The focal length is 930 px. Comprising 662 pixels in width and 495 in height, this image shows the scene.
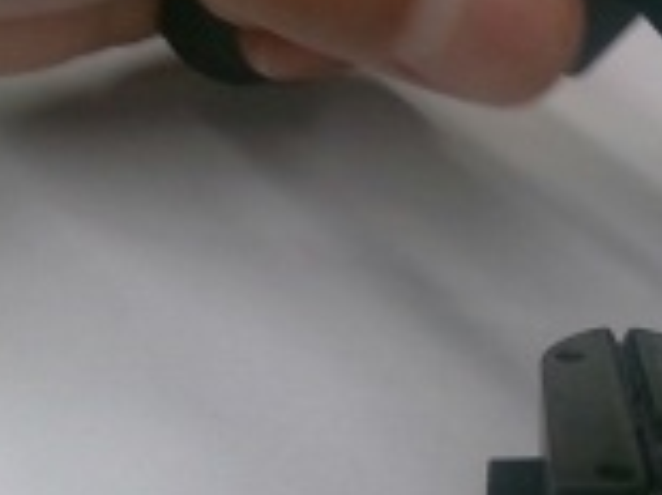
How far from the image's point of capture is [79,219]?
0.164m

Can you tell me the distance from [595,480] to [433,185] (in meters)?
0.096

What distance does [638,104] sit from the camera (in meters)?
0.169

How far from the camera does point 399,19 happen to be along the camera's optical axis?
0.094 m

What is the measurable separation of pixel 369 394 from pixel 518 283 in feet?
0.099

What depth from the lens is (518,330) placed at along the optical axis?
0.138 m

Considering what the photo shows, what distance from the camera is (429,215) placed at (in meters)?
0.156

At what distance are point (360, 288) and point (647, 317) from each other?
0.045 meters

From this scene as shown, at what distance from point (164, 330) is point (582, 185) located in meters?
0.072

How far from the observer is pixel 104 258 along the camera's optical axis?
158 millimetres

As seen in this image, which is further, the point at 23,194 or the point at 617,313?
the point at 23,194

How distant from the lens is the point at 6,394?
142 mm

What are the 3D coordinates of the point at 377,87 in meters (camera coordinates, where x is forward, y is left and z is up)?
(0.179, -0.010, 0.030)

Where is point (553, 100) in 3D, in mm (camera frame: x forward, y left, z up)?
(172, -41, 28)

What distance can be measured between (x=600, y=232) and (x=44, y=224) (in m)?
0.090

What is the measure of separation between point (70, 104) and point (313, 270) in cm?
6.1

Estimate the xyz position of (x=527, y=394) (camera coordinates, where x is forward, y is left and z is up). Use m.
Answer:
(0.130, -0.028, -0.021)

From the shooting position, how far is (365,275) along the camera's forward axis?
149mm

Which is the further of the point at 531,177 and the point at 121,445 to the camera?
the point at 531,177

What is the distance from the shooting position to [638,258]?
0.144 m
